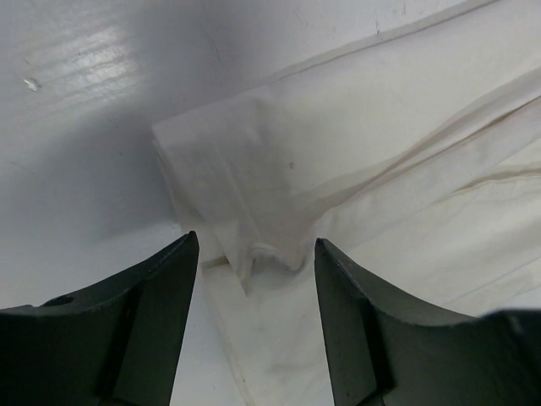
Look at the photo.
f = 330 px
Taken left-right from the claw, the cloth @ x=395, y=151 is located 0.08 m to the right.
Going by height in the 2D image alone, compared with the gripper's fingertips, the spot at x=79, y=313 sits lower.
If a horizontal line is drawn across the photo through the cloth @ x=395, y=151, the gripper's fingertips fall below it.
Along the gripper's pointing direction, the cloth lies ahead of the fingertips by 0.06 m.
